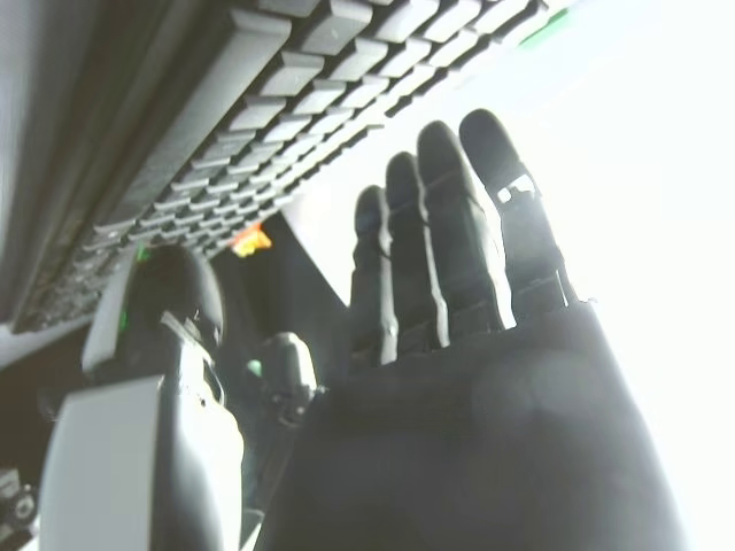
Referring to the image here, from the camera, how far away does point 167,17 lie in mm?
74

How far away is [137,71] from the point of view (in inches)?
3.35

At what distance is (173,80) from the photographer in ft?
0.296

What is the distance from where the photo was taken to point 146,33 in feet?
0.254

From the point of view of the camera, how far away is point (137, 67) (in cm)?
8.4
